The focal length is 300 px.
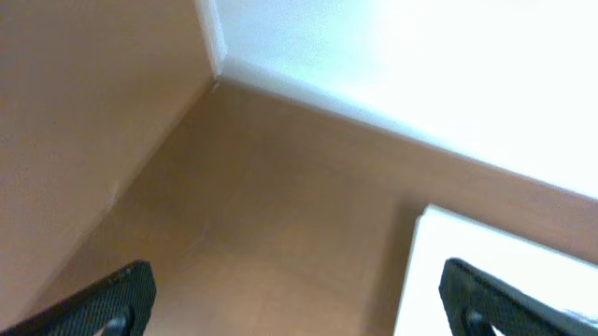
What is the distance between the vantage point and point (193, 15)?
637mm

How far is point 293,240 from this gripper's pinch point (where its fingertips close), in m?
0.48

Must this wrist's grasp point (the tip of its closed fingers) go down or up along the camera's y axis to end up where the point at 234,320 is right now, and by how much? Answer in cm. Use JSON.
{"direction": "down", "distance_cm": 22.0}

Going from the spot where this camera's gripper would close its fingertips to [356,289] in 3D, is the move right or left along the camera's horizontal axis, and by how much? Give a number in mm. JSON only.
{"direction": "right", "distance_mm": 99}

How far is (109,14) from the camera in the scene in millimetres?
464

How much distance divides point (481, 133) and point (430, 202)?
0.641ft

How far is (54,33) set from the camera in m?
0.40

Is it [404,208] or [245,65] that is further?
[245,65]

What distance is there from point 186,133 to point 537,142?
0.74 meters

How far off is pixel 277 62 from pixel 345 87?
0.17 metres

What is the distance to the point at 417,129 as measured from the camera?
0.69m

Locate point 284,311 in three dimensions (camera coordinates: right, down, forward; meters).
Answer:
(-0.027, 0.241, 0.511)

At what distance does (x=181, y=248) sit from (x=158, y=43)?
39.2cm

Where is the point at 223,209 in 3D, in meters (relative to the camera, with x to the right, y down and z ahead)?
(-0.150, 0.080, 0.598)

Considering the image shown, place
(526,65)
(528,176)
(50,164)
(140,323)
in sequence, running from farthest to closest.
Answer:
(528,176) > (526,65) > (50,164) > (140,323)

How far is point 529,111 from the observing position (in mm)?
557

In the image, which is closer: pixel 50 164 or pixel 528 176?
pixel 50 164

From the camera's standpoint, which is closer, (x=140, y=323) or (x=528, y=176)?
(x=140, y=323)

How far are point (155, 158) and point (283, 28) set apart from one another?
15.38 inches

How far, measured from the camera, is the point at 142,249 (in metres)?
0.56

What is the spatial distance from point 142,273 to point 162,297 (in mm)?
510

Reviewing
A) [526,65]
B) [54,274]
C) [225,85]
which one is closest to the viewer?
[526,65]

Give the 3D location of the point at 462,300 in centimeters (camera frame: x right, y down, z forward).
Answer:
(4.5, 3.7, 8.4)

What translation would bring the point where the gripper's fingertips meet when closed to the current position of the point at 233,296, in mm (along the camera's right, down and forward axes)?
(-115, 187, 427)

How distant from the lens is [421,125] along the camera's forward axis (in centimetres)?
69.8

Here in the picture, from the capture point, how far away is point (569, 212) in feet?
1.96

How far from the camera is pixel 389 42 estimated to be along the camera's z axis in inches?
22.30
